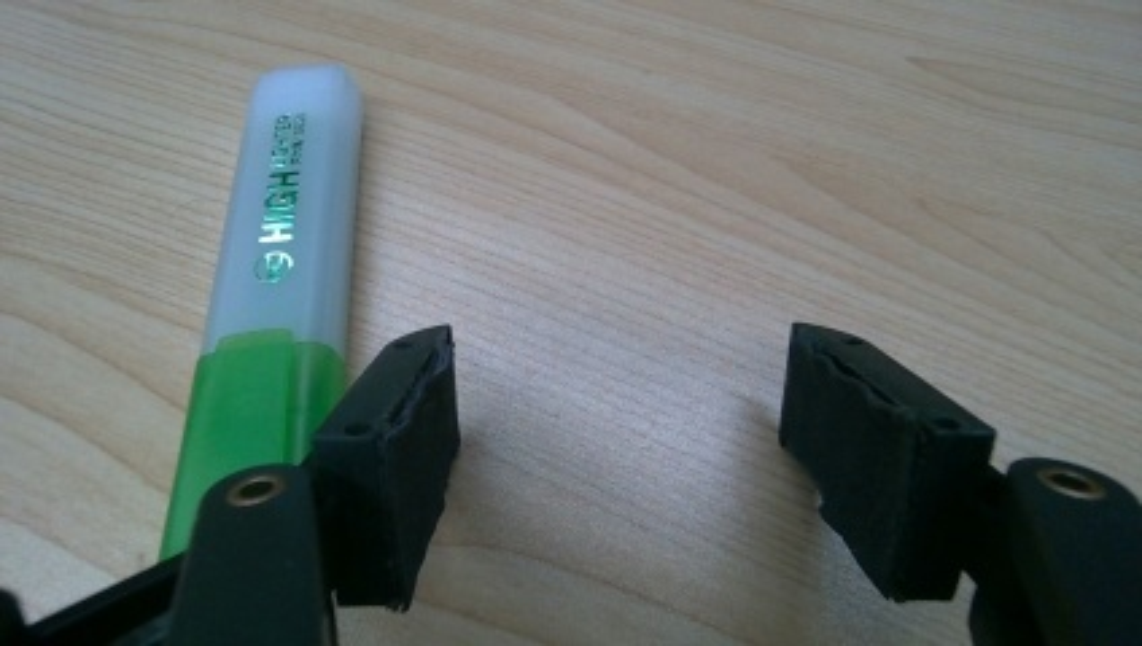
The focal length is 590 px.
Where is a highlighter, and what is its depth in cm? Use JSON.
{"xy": [276, 310], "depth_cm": 10.5}
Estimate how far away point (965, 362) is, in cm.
11.5
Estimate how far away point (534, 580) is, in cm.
9.5
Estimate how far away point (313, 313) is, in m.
0.107
